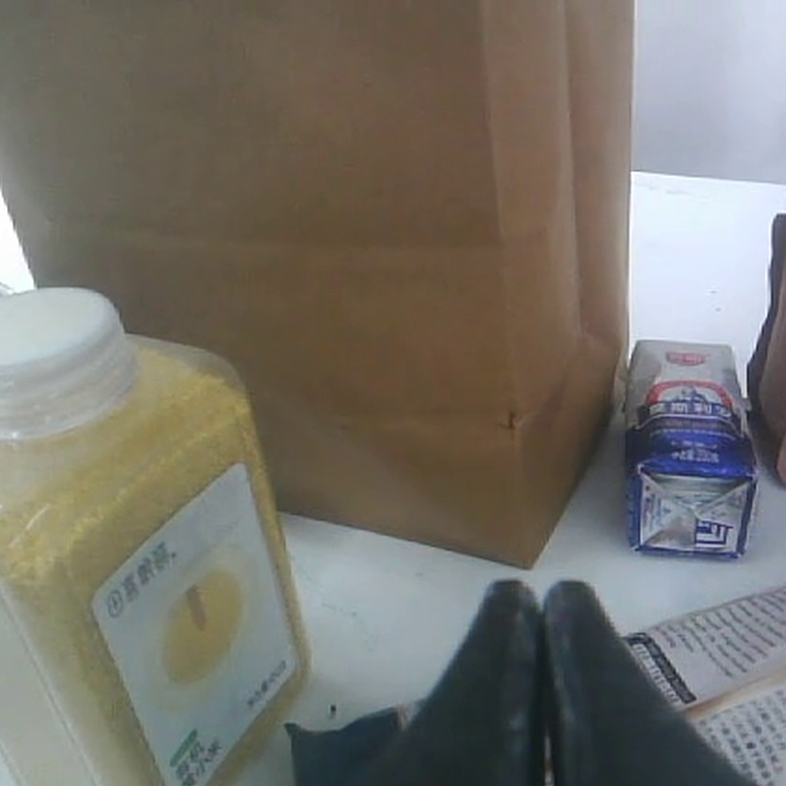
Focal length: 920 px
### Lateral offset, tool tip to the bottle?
3.9in left

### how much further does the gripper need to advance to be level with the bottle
3.8in

